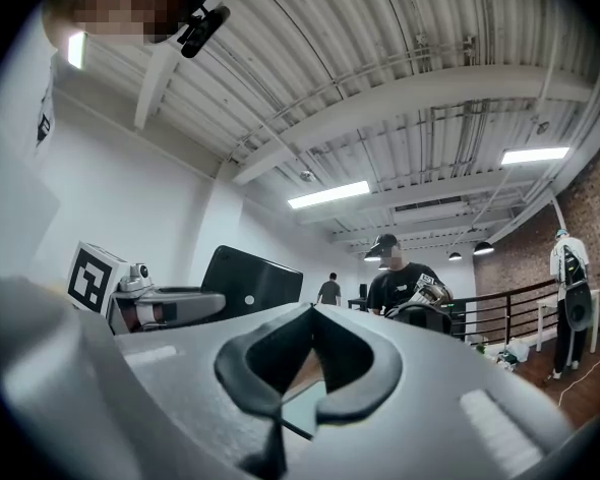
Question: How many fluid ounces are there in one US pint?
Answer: There are 16 US fluid ounces in one US pint.

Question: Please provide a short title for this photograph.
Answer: Gripper's View of a Workshop

Question: Depth to the point at (348,125), please. Measure in meters. Reply in plain English.
Answer: The camera is 1.16 meters from the point at (348,125).

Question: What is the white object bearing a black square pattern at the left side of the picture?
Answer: It is a box-shaped marker printed with a black and white fiducial pattern.

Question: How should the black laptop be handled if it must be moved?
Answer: Close it gently and support its base

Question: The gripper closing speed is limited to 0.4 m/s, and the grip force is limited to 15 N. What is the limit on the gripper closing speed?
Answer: 0.4 m/s

